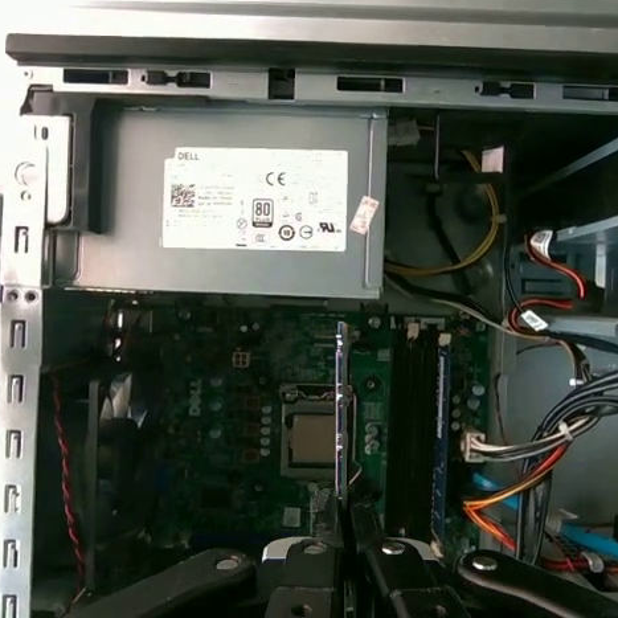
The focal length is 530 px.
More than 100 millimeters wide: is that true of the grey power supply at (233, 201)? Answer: no
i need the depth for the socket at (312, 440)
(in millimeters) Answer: ~357 millimeters
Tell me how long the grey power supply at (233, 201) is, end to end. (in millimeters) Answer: ~119 millimeters
